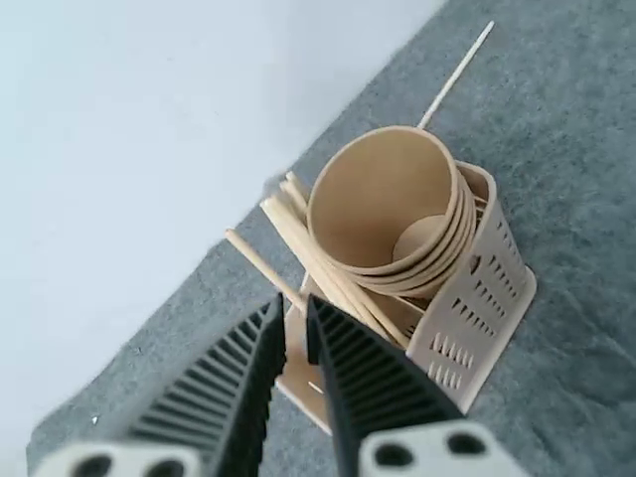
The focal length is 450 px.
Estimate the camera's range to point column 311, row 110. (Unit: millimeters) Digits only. 488
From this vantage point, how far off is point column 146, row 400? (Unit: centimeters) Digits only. 8.9
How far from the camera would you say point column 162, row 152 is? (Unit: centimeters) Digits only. 43.4
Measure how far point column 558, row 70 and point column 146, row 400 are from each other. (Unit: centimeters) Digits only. 39.9
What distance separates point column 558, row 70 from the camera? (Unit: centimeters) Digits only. 36.6
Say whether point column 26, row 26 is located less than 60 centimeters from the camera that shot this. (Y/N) Y
